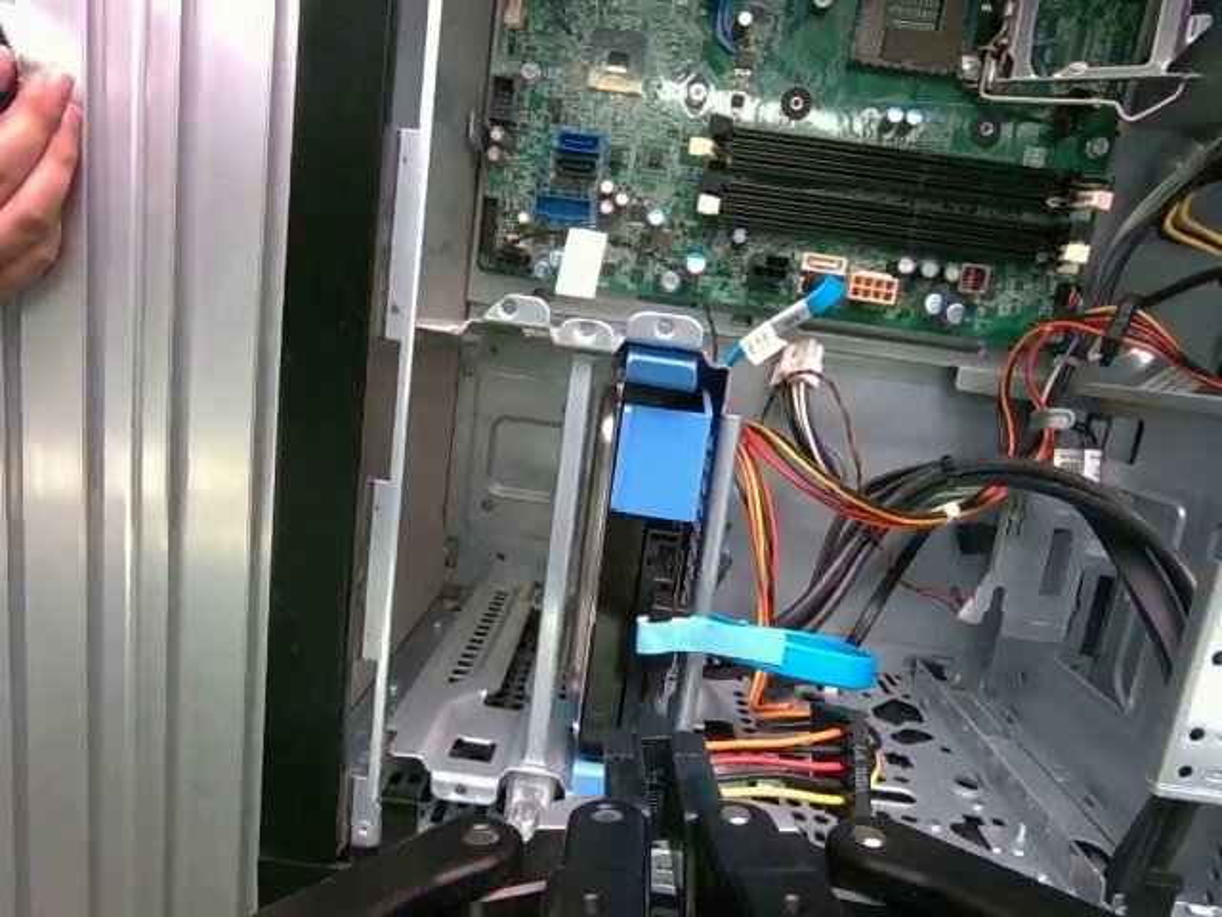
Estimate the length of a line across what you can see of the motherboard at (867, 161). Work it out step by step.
Physical size ~ 24.0 cm
Endpoints: (484, 132), (1104, 180)
Apparent size = sqrt((1104 - 484)**2 + (180 - 132)**2) = 622 px
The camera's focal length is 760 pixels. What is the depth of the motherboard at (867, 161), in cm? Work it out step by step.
Distance = focal length * physical size / apparent size = 760 * 24.0 / 622 = 29.3 cm
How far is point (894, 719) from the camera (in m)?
0.299
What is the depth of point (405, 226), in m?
0.164
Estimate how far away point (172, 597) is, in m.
0.364
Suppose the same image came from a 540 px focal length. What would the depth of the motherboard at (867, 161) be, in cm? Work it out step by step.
Distance = focal length * physical size / apparent size = 540 * 24.0 / 622 = 20.8 cm
